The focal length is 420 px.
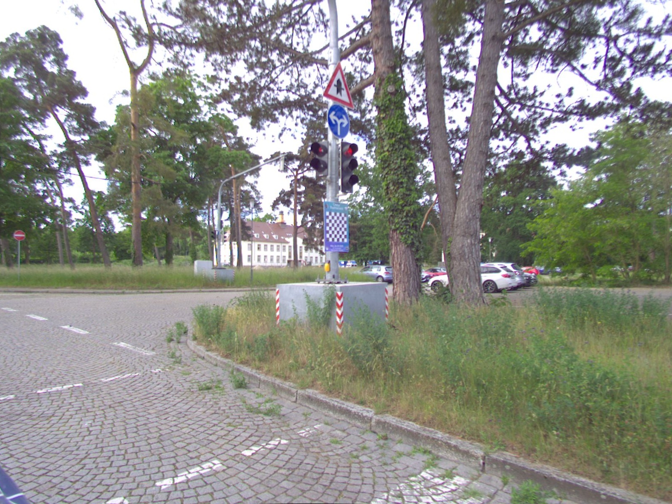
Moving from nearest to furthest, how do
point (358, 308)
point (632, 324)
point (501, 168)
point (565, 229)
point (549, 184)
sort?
point (358, 308) < point (632, 324) < point (501, 168) < point (549, 184) < point (565, 229)

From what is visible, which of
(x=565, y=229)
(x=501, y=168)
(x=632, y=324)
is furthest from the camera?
(x=565, y=229)

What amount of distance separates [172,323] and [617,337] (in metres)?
9.54

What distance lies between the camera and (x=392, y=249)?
10030mm

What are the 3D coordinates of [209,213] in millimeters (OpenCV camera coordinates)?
(-19861, -5846, 64728)

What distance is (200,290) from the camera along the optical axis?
24326 millimetres

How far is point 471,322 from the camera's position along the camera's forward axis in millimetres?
6290

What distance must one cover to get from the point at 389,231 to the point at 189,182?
3081 cm

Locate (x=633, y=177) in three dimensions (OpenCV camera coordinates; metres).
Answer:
(16.82, -4.08, 24.69)

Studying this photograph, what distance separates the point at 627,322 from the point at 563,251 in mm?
23606

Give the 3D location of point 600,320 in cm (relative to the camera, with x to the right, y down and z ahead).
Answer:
(428, 107, 706)

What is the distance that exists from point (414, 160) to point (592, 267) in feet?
72.0

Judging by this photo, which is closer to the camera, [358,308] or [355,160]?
[358,308]

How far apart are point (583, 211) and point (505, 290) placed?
24.6 m

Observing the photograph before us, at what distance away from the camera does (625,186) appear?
81.0 ft

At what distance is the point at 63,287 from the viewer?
2320 cm

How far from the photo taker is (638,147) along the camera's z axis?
970 inches

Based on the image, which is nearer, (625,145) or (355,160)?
(355,160)

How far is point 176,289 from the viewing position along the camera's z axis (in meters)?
24.0

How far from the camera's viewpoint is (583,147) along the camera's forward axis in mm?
14093

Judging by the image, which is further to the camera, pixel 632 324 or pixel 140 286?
pixel 140 286

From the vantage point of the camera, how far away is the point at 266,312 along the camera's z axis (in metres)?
8.18

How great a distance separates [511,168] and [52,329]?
46.3 ft
